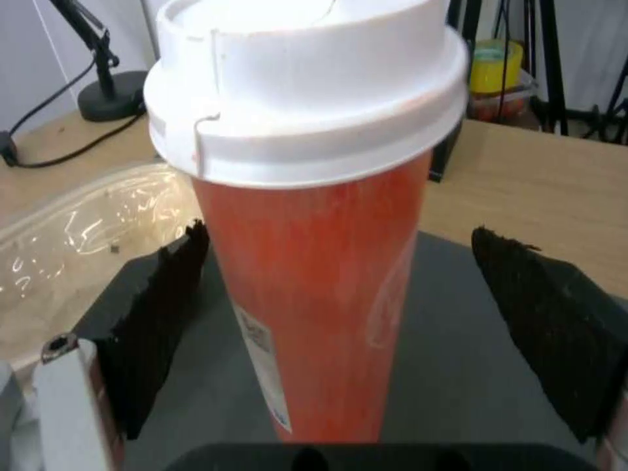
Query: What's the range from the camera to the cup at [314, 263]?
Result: 8 centimetres
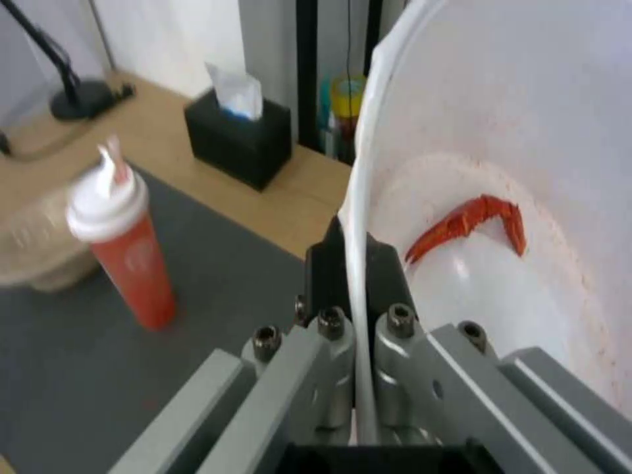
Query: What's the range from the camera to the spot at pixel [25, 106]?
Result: 115 centimetres
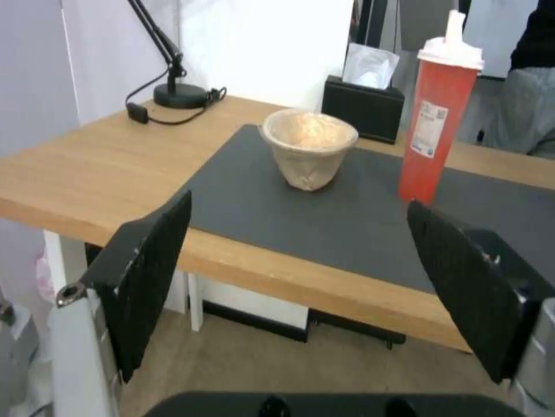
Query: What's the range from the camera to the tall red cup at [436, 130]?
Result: 41 centimetres
